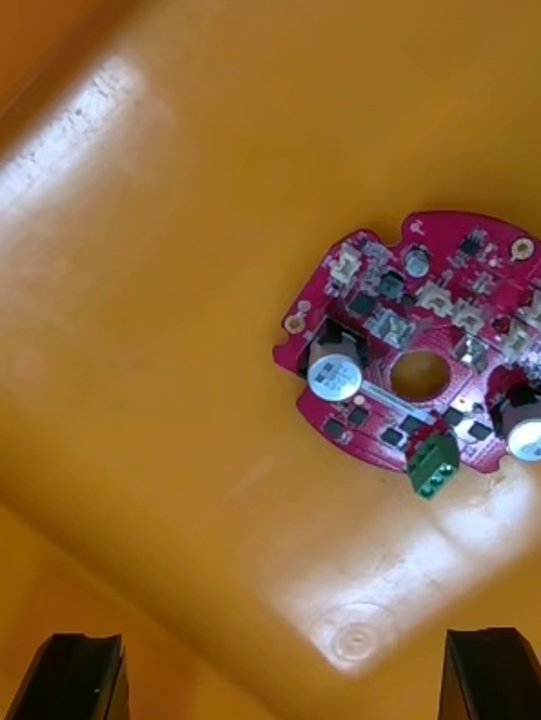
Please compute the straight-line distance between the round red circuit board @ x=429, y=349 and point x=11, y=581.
15.2cm
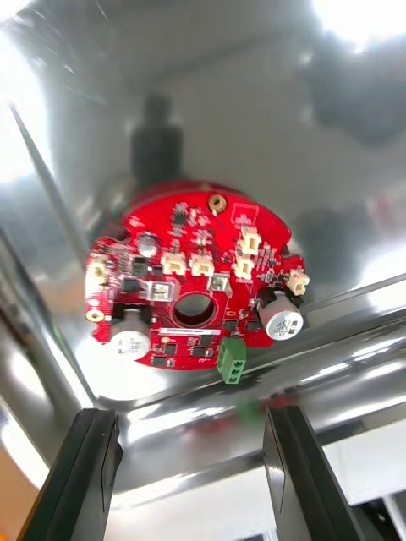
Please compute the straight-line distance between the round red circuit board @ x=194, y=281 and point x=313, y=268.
5.9cm
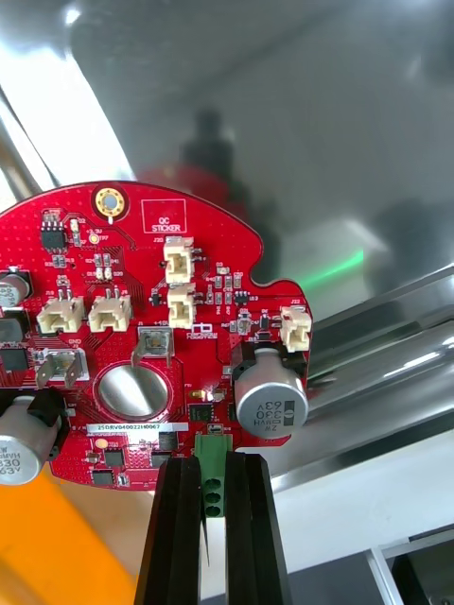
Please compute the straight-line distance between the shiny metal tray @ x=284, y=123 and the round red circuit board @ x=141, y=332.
9.6cm
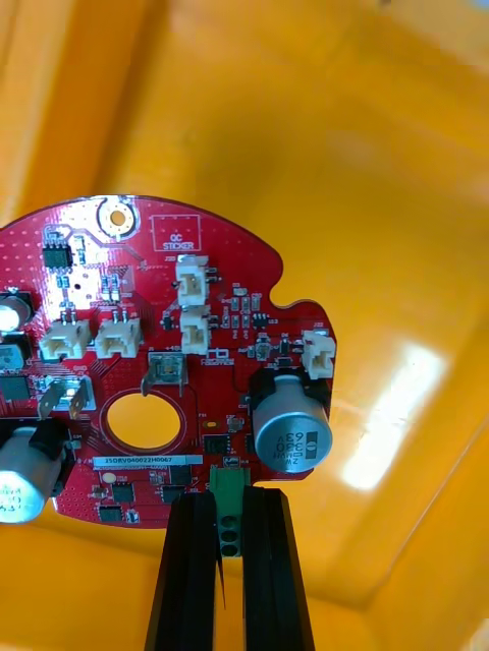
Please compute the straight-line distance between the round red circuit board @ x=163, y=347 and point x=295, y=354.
3.5cm
